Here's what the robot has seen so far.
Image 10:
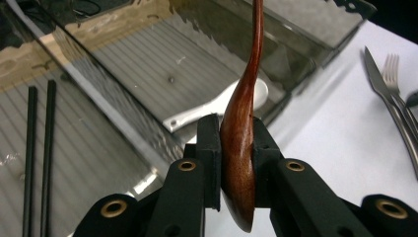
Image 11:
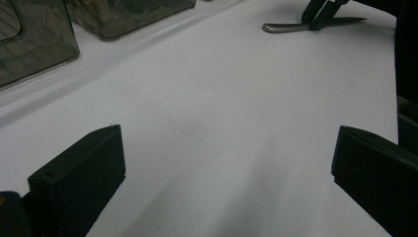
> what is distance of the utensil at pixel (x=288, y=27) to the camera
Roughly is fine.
approximately 11 inches
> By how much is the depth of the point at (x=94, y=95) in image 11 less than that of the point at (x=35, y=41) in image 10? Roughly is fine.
3 inches
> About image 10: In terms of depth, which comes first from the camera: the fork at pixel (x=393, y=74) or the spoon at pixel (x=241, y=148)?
the spoon
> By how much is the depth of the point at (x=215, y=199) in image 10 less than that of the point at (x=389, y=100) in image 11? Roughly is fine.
6 inches
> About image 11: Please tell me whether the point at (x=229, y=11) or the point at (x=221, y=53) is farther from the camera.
the point at (x=229, y=11)
